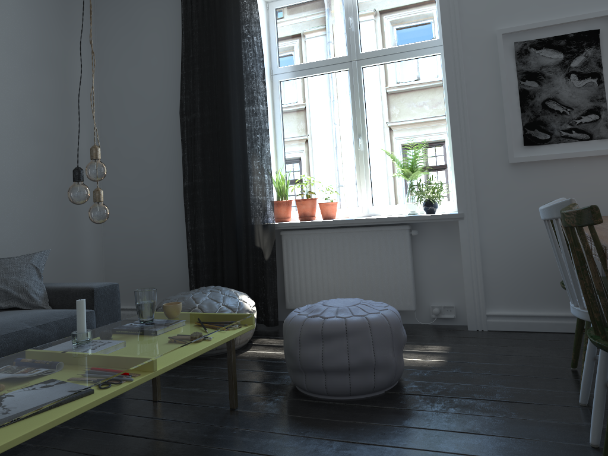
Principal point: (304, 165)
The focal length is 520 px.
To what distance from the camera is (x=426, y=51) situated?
415 cm

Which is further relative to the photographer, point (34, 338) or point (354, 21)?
point (354, 21)

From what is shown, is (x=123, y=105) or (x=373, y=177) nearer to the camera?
(x=373, y=177)

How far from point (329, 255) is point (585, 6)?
238cm

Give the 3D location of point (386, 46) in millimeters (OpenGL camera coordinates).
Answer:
(679, 981, -4286)

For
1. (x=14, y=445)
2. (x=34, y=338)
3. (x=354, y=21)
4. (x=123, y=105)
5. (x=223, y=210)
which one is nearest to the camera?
(x=14, y=445)

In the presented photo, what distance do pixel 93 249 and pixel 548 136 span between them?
148 inches

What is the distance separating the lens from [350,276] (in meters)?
3.82

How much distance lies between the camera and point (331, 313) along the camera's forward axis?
247 centimetres

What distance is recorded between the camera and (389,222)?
3682mm

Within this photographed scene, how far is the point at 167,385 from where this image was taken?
8.88 feet

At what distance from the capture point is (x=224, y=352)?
127 inches

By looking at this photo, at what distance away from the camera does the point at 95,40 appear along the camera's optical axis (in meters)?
4.87

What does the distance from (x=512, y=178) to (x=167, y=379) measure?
2.42 meters

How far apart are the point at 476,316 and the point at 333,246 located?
1.09 metres

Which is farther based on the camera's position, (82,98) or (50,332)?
(82,98)

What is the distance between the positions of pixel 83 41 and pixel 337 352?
3.76 m

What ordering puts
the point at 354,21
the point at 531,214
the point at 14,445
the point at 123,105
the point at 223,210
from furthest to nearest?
the point at 123,105 > the point at 354,21 > the point at 223,210 > the point at 531,214 > the point at 14,445

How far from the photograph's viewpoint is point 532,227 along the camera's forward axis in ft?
11.0

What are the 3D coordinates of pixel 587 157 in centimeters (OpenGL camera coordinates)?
(176, 5, -325)

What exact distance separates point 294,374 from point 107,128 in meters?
3.17

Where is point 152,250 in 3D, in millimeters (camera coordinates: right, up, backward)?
(-1300, -728, -4498)

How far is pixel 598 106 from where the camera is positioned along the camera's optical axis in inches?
127
